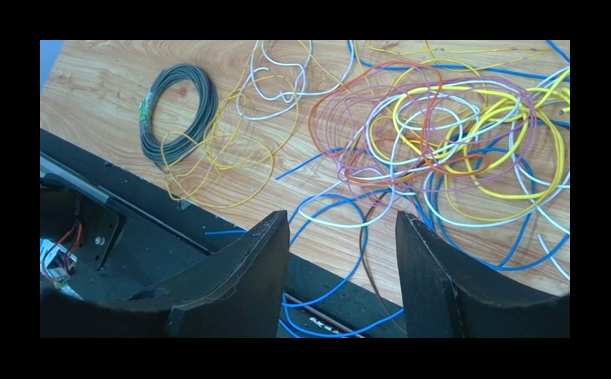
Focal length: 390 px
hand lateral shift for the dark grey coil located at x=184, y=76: left 190 mm
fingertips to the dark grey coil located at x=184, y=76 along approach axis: 308 mm
